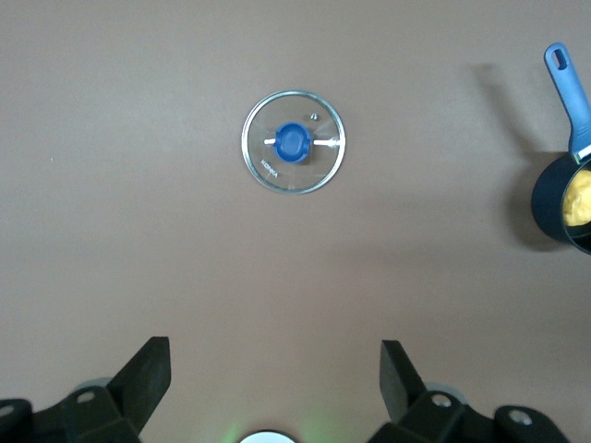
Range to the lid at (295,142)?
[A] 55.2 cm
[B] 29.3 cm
A
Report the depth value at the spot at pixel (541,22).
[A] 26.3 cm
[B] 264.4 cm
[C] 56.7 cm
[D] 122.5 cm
C
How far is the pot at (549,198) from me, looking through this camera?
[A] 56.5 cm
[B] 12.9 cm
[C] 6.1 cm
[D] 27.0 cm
A
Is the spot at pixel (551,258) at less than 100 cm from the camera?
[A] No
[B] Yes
B
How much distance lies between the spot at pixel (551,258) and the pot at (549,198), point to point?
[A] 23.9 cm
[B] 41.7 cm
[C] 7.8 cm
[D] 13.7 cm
D
